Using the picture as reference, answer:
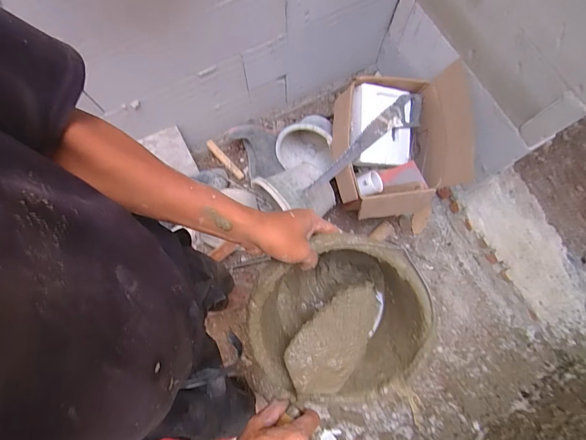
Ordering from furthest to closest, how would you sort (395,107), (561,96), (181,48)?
(395,107), (181,48), (561,96)

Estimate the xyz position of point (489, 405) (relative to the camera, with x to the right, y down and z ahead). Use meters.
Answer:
(0.686, 0.647, 1.193)

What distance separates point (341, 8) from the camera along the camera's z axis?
1028 mm

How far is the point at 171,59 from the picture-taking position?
0.951 meters

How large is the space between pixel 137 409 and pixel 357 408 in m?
1.104

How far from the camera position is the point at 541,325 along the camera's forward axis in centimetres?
126.1

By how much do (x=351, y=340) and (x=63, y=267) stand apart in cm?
37.1

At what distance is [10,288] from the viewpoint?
0.551ft

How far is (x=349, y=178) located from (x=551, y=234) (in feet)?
2.916

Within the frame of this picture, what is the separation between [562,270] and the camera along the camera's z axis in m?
1.277

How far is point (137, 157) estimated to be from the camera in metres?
0.358

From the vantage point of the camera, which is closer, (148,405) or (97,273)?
(97,273)

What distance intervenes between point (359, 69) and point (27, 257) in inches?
57.23

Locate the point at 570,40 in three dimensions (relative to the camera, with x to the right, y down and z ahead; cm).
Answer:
(58.4, -37.7, 71.9)

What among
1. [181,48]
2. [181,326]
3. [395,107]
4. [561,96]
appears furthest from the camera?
[395,107]

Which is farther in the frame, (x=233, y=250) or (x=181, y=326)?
(x=233, y=250)

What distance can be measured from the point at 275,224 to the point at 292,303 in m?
0.222

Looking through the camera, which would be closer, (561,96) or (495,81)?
(561,96)

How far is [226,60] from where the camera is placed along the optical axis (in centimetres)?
101.8

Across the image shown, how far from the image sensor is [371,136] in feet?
3.629

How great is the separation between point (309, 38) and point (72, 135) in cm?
96.3

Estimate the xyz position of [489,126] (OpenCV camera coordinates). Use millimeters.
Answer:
(613, -290, 1065)

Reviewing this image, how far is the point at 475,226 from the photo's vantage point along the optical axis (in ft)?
4.318
